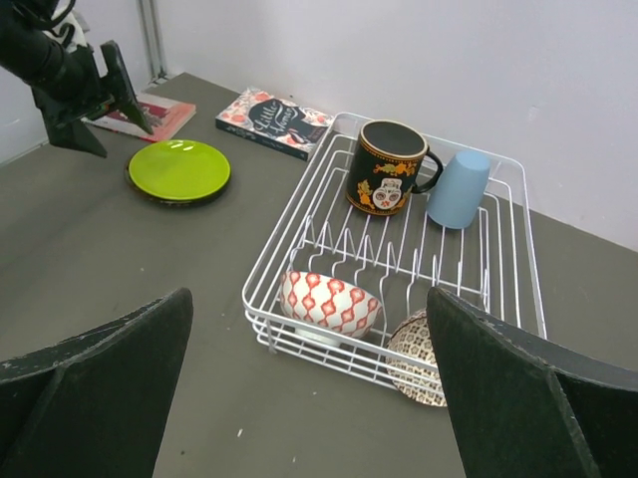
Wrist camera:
So how far away from us is the beige patterned bowl near (411, 341) in this picture?
Options: 73.8 cm | 20.0 cm | 141.8 cm | 38.4 cm
38.4 cm
How much approach distance remains between the fingertips and the red-patterned bowl near (324, 301)?
Options: 12.0 cm | 8.4 cm | 17.0 cm
12.0 cm
left or right of the gripper, the black mug near (391, 149)?
Options: right | left
right
